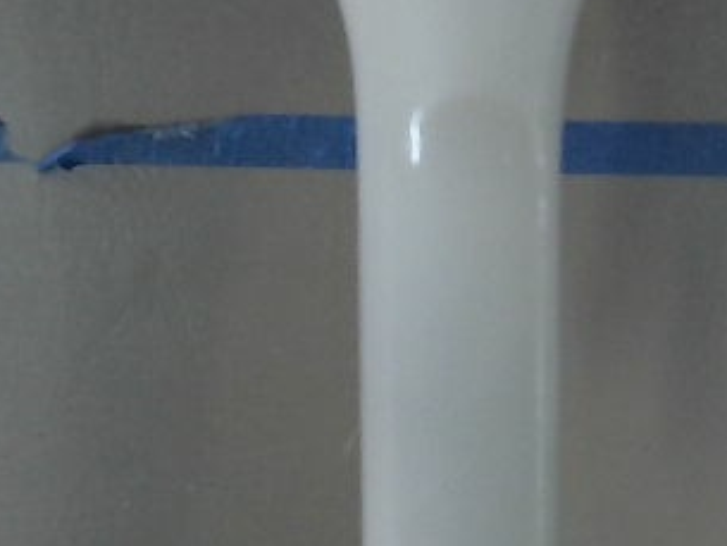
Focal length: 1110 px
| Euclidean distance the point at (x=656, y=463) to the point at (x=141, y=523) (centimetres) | 10.7 |
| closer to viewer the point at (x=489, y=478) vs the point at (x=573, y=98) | point at (x=489, y=478) |
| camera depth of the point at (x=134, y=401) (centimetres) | 21.6 |
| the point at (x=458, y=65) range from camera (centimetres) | 12.4 |
